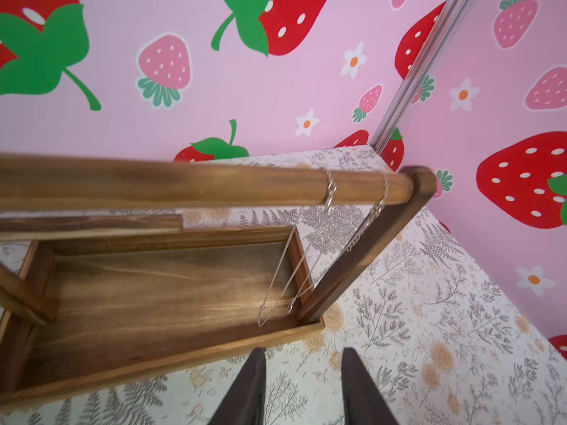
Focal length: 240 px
For the top bar located at column 130, row 191 versus the brown wooden jewelry display stand located at column 132, row 298 in the camera frame, the vertical direction is up.
The gripper lines up with the top bar located at column 130, row 191 by moving to the left.
the depth move for the brown wooden jewelry display stand located at column 132, row 298 to reach the top bar located at column 130, row 191, relative to the camera, is closer
Compared with the jaws, the brown wooden jewelry display stand located at column 132, row 298 is further to the left in the image.
